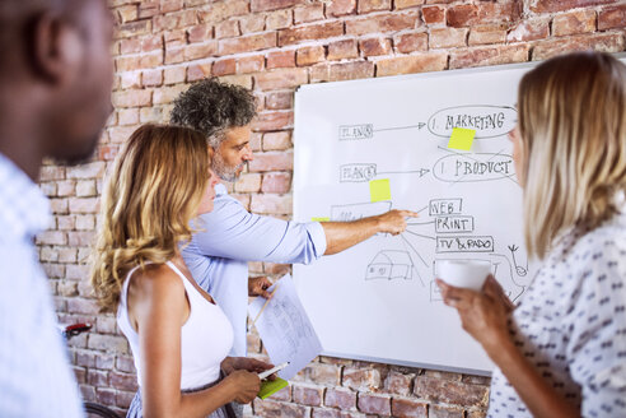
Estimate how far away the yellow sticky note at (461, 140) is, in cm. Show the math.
Edge pixels: (449, 139), (474, 139)
Real size ≈ 8.8 cm
Size in pixels = 474 − 449 = 25 px
Focal length ≈ 490 px
Depth = focal length × real size ÷ size in pixels = 490 × 8.8 ÷ 25 = 172.5 cm
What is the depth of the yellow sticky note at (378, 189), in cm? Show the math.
Edge pixels: (380, 178), (380, 201)
Real size ≈ 8.6 cm
Size in pixels = 201 − 178 = 23 px
Depth = focal length × real size ÷ size in pixels = 490 × 8.6 ÷ 23 = 183.2 cm
